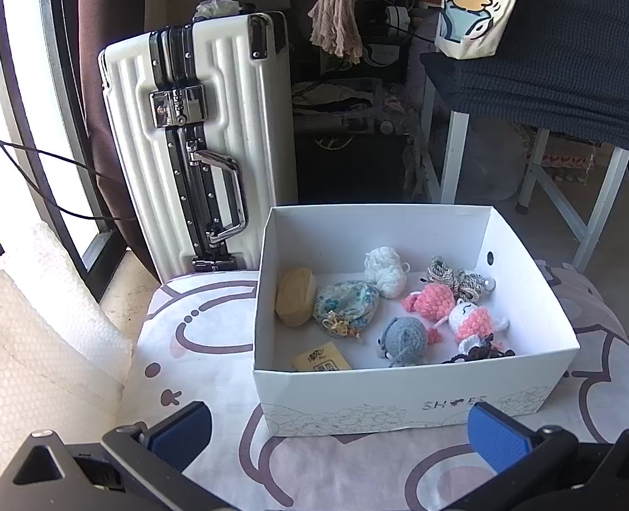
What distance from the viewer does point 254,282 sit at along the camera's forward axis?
0.550 meters

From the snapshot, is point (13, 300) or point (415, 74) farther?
point (415, 74)

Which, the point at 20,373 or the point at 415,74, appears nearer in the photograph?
the point at 20,373

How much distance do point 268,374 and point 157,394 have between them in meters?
0.211

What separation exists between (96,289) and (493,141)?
3.476 feet

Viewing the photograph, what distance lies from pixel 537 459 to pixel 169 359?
46.8cm

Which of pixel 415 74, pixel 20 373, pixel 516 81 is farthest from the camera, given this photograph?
pixel 415 74

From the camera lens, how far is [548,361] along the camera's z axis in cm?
29.9

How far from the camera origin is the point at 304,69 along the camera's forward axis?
1197 mm

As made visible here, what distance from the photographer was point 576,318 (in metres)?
0.478

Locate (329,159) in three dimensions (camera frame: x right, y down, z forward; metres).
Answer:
(0.031, -0.217, 0.857)

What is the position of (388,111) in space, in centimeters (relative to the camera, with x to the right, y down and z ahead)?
(18.1, -37.1, 93.4)

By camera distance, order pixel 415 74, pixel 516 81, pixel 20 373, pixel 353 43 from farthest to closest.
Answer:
pixel 415 74 → pixel 516 81 → pixel 353 43 → pixel 20 373

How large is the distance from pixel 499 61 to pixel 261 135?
364mm

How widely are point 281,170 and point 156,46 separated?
26.3 centimetres

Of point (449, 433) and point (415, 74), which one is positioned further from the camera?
point (415, 74)

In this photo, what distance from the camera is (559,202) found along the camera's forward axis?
78.6 cm

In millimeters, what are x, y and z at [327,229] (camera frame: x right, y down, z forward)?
(16, -35, 512)

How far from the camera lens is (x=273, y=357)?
1.424ft

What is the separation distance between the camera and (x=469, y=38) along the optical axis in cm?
43.1

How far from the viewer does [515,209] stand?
1.040 meters

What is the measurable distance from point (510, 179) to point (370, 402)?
0.960 meters

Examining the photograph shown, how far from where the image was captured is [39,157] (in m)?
0.416
